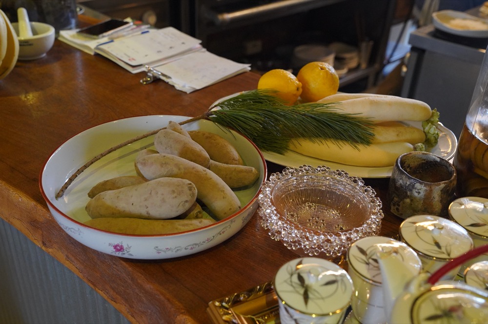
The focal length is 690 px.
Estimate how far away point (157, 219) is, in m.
0.864
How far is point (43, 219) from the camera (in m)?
0.945
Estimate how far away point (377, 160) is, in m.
1.009
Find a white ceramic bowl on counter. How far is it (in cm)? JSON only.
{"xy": [125, 166], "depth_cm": 102.3}
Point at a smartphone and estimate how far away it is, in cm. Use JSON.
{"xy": [104, 28], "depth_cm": 159.0}
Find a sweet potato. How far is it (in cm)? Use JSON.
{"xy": [147, 225], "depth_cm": 84.9}
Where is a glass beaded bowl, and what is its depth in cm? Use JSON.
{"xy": [318, 210], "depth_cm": 91.8}
